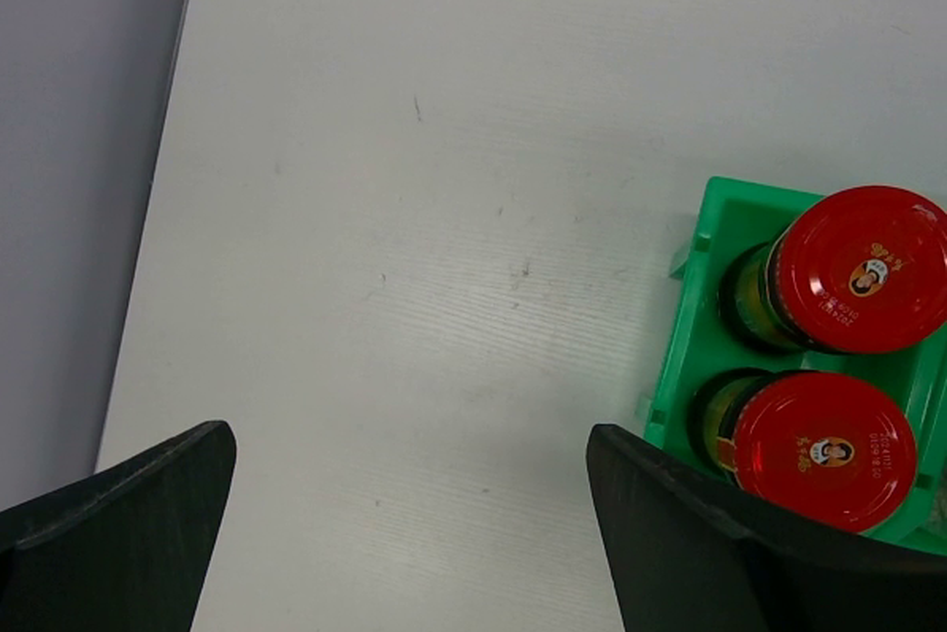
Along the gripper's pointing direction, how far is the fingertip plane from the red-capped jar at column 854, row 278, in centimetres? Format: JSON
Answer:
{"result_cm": 9.7}
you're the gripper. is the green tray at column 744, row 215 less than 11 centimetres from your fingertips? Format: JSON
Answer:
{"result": false}
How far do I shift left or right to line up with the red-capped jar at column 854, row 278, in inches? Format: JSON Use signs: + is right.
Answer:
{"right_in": 6.7}
